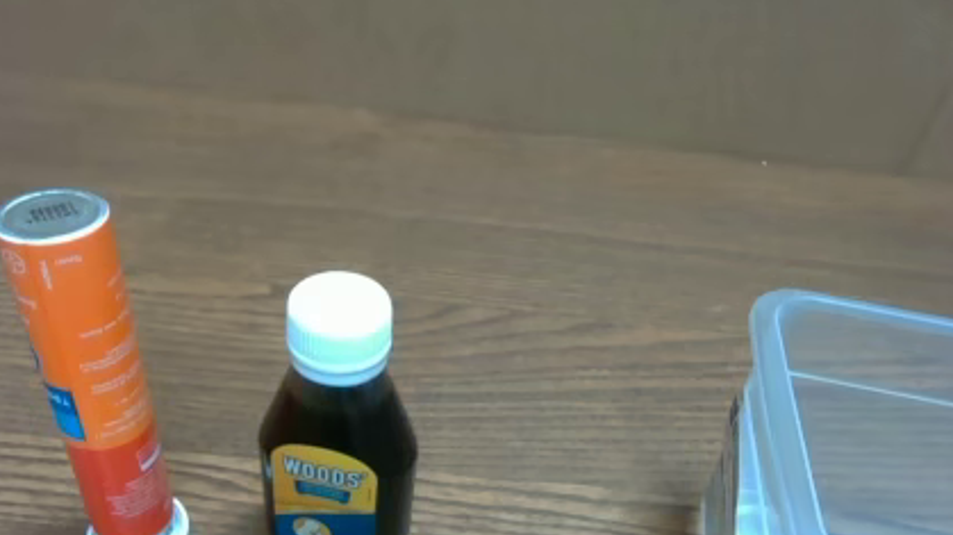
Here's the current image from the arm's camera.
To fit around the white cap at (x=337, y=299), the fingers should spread 3 centimeters.
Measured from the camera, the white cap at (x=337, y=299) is 21 centimeters away.
